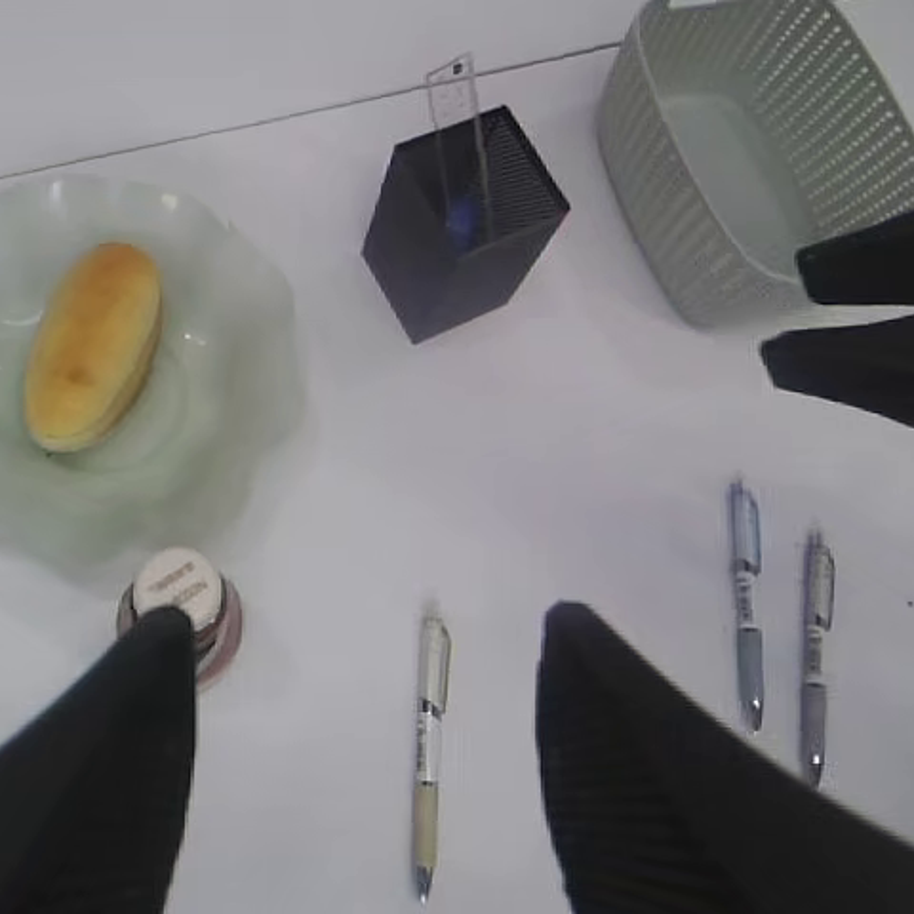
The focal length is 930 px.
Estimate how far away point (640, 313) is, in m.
0.605
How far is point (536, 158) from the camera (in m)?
0.504
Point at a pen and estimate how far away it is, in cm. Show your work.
Location: (745, 518)
Endpoints: (742, 480), (755, 731)
Size in pixels = sqrt((755 - 742)**2 + (731 - 480)**2) = 251 px
Physical size ~ 14.5 cm
Depth = focal length * physical size / size in pixels = 930 * 14.5 / 251 = 53.7 cm
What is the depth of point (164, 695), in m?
0.101
